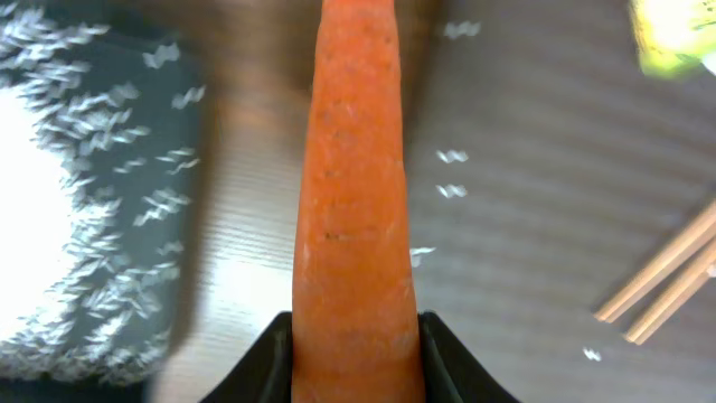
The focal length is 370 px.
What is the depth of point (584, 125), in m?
0.190
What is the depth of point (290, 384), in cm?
8.1
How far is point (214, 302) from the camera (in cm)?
18.7
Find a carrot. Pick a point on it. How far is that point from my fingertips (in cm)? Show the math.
Where the fingertips would meet: at (357, 330), depth ≈ 9.5 cm
Carrot: at (356, 340), depth ≈ 6.8 cm
Forward = object depth − fingertip depth = 6.8 − 9.5 = -2.7 cm
Right of the fingertips ≈ 0.0 cm
Down from the fingertips ≈ -0.8 cm
Straight-line distance = √(forward² + right² + down²) = √((-2.7)² + 0.0² + (-0.8)²) = 2.8 cm
